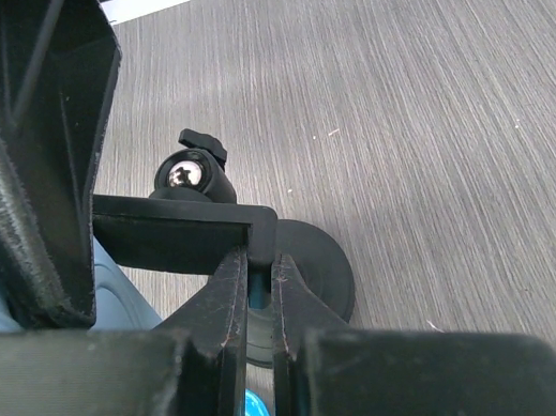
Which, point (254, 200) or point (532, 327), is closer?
point (532, 327)

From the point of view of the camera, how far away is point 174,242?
14.0 centimetres

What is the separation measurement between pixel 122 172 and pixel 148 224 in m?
0.296

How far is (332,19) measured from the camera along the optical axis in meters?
0.432

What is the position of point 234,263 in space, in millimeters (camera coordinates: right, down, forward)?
(-13, 17, 126)

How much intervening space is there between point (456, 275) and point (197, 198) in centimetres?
21.3

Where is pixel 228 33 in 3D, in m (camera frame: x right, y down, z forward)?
(-0.054, -0.191, 0.459)

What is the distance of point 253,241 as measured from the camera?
0.133 m

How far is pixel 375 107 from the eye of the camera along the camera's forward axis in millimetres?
371

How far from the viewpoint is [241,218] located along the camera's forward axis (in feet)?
0.448

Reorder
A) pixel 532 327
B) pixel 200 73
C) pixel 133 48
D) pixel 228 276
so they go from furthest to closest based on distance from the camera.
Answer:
pixel 133 48 → pixel 200 73 → pixel 532 327 → pixel 228 276

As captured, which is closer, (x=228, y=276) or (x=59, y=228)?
(x=59, y=228)

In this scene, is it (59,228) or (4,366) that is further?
(59,228)

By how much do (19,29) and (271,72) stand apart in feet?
1.165

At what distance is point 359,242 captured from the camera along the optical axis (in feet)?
1.052

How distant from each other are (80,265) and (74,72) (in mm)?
53

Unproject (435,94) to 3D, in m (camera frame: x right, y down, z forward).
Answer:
(0.135, -0.098, 0.363)

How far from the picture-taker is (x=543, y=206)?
30.1cm

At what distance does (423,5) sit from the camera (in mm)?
410

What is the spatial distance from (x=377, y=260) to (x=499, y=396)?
287mm

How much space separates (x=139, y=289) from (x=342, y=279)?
16.8cm

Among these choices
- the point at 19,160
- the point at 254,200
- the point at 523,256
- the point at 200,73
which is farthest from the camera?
the point at 200,73

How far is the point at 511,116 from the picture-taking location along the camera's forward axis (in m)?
0.338
